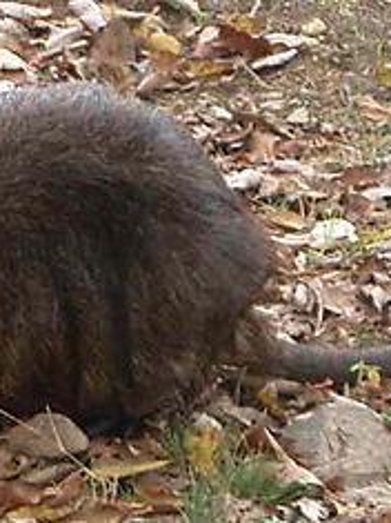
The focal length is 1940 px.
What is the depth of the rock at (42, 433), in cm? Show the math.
Edges: (5, 438), (88, 438)
Physical size ≈ 20.4 cm
Size in the image = 88 - 5 = 83 px
Depth = focal length * physical size / size in the image = 1940 * 20.4 / 83 = 476.8 cm
